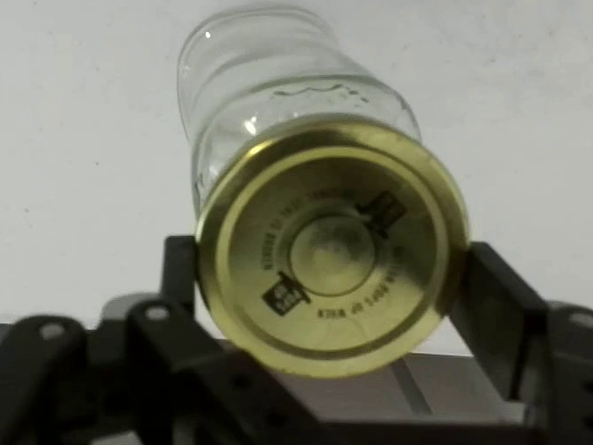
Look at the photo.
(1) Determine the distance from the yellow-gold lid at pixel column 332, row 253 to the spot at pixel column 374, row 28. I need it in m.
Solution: roughly 0.219 m
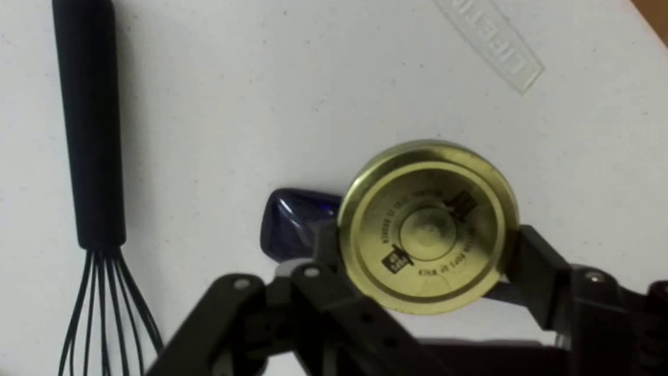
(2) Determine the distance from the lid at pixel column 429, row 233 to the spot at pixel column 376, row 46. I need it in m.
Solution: roughly 0.093 m
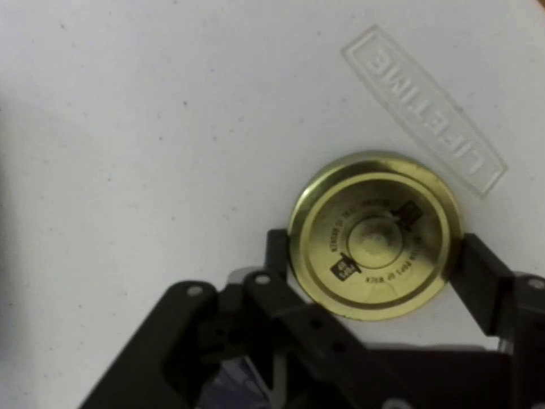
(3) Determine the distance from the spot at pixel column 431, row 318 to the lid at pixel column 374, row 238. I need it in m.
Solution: roughly 0.049 m
